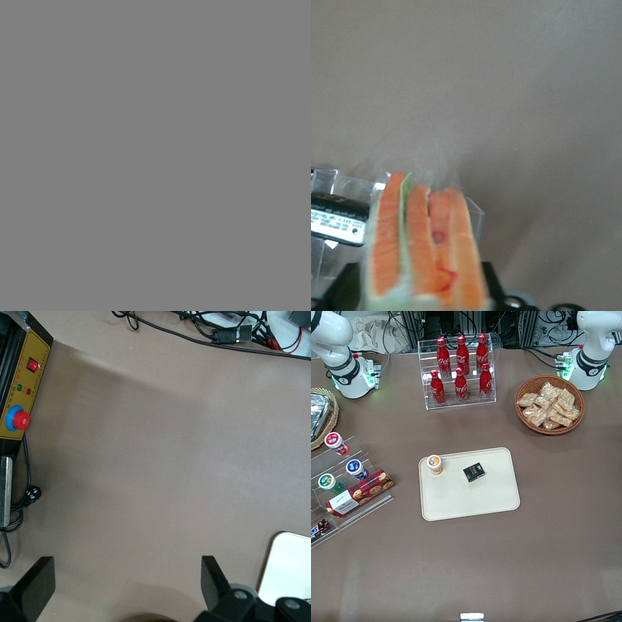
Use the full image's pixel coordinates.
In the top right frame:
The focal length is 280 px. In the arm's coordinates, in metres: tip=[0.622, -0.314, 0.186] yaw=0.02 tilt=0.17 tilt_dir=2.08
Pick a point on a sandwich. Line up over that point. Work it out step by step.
Sandwich: at (424, 248)
Going straight down, the gripper lands at: (420, 270)
Offset right in the picture: about 0.006 m
Offset up in the picture: about 0.019 m
Picture right, in the arm's axes = (cos(yaw), sin(yaw)) = (cos(0.02), sin(0.02)) = (1.000, 0.020)
Picture up, in the arm's axes = (-sin(yaw), cos(yaw)) = (-0.020, 1.000)
Move = offset right * picture right + offset up * picture up = 0.006 * (1.000, 0.020) + 0.019 * (-0.020, 1.000) = (0.006, 0.019) m
New position = tip + move = (0.622, -0.314) + (0.006, 0.019) = (0.628, -0.295) m
Distance to move = sqrt(0.006^2 + 0.019^2) = 0.01992 m
Lined up before moving (within 0.02 m)? 0.01992 < 0.02, so yes
